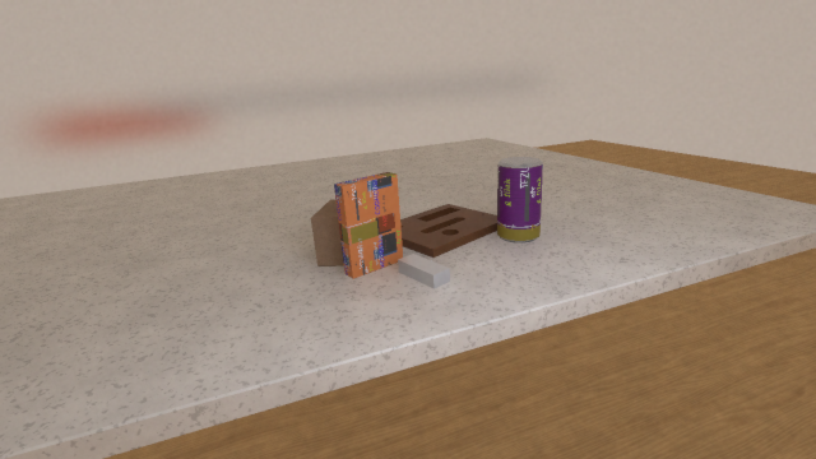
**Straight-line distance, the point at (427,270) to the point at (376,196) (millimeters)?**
120

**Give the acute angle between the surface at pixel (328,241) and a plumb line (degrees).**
0

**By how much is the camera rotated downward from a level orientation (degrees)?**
20

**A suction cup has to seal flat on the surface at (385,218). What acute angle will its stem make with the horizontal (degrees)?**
0

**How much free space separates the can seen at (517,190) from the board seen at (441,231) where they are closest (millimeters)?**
8

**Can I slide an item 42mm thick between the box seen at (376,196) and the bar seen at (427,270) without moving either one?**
No.

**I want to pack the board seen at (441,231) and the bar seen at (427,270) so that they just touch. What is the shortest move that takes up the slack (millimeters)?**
37

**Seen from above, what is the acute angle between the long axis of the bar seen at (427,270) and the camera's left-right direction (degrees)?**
50

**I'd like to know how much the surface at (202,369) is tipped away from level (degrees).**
0

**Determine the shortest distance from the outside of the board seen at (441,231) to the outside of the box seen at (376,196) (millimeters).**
34

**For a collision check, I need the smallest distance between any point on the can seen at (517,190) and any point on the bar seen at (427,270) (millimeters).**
154

